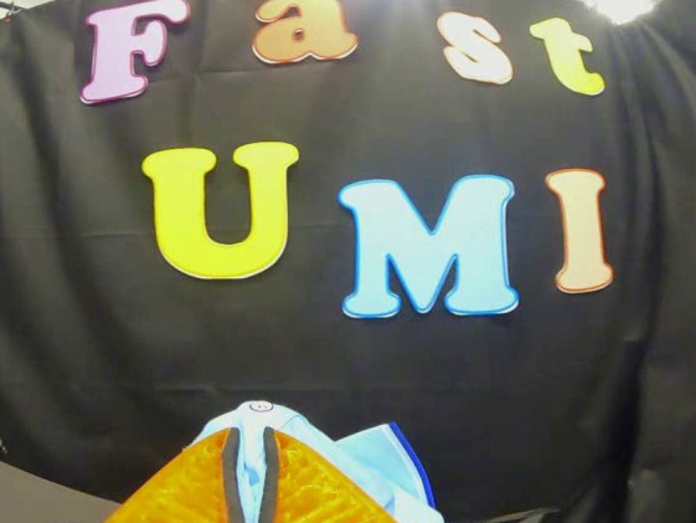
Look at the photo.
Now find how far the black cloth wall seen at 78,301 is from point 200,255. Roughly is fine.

31 cm.

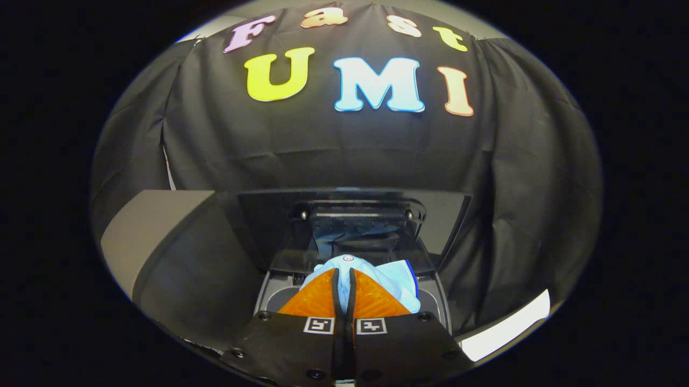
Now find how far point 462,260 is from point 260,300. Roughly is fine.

98 cm.

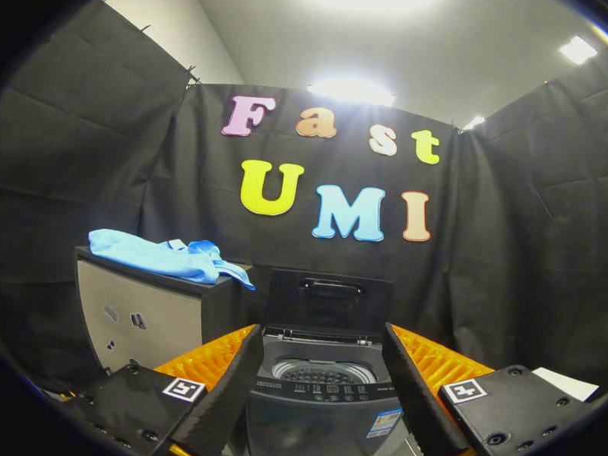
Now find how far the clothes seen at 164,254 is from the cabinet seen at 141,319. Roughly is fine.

18 cm.

